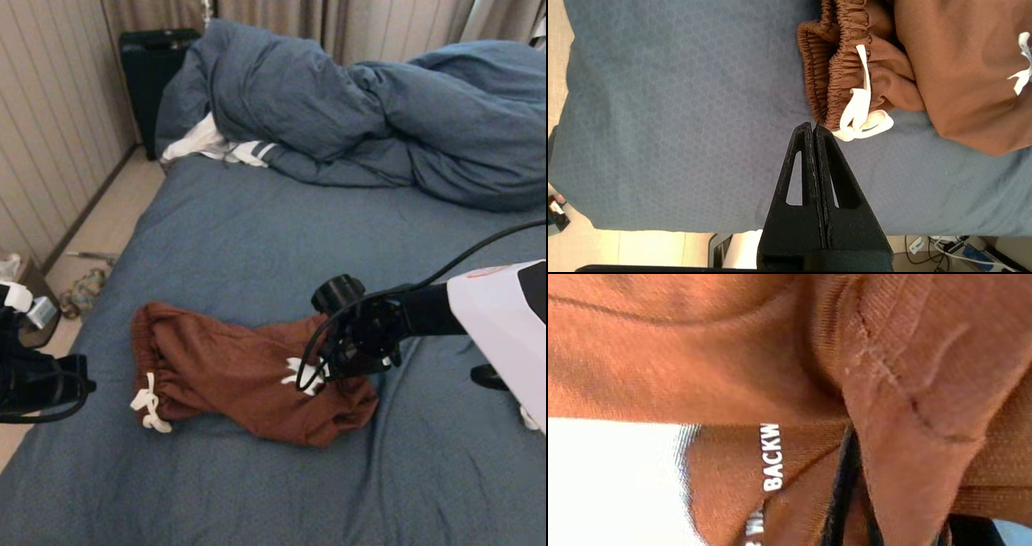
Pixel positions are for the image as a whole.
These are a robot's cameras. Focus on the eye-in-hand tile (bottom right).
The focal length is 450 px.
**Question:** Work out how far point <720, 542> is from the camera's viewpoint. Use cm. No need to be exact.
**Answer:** Roughly 14 centimetres

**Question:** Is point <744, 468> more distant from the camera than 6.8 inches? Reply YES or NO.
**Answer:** NO

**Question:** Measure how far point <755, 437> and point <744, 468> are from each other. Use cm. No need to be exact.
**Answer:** Roughly 1 centimetre

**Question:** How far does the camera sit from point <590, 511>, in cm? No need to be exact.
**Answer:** Roughly 14 centimetres

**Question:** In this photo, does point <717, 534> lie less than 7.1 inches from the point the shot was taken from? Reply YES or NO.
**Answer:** YES

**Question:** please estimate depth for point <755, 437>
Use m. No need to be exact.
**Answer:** Roughly 0.13 metres

